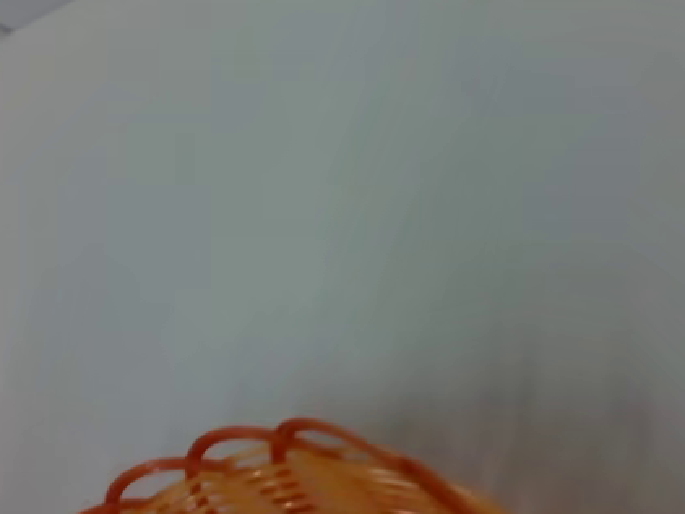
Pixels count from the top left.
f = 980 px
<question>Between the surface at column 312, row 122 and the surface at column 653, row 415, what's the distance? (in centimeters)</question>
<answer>16.2 centimeters</answer>
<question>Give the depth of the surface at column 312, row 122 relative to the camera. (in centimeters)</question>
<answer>34.0 centimeters</answer>
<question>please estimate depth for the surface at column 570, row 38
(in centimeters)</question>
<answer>28.0 centimeters</answer>
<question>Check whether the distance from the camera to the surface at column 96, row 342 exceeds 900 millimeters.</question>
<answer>no</answer>
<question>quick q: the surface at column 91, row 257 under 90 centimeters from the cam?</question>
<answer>yes</answer>
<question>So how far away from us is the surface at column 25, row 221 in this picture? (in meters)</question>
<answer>0.446 meters</answer>
